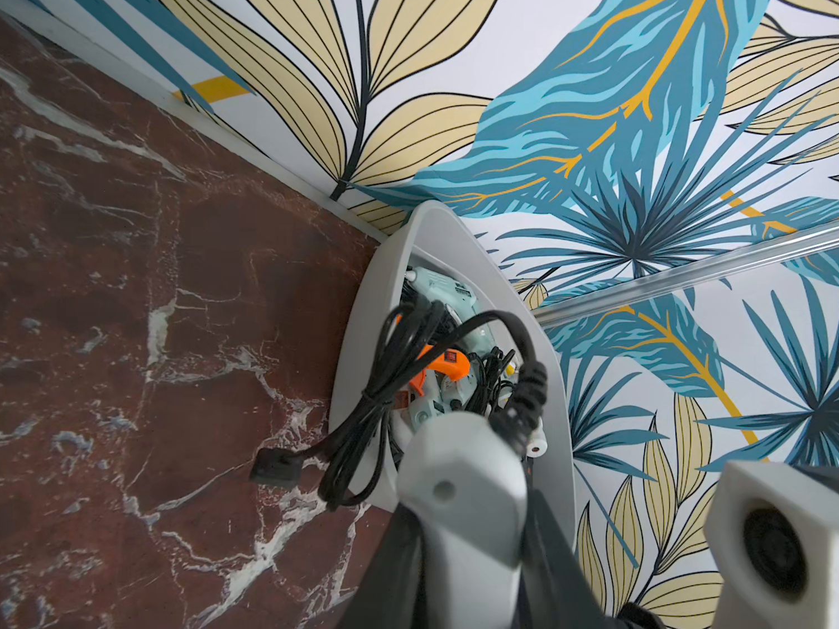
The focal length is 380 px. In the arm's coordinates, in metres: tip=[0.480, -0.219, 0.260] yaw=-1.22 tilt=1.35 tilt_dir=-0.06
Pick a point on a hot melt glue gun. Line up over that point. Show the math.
Hot melt glue gun: at (461, 476)
Spot straight below the gripper: (57, 546)
Gap right in the image ≈ -0.022 m (measured parallel to the ground, though from here the point appears right of the landing spot)
Gap up in the image ≈ 0.001 m
Image right, in the arm's axes = (cos(yaw), sin(yaw)) = (cos(-1.22), sin(-1.22)) = (0.344, -0.939)
Image up, in the arm's axes = (-sin(yaw), cos(yaw)) = (0.939, 0.344)
Move = gap right × image right + gap up × image up = -0.022 × (0.344, -0.939) + 0.001 × (0.939, 0.344) = (-0.007, 0.021) m
Goal = tip + move = (0.480, -0.219) + (-0.007, 0.021) = (0.473, -0.198) m
Length of the move = √((-0.007)² + 0.021²) = 0.022 m
Already lined up (within 0.02 m)? 0.022 ≥ 0.02, so no
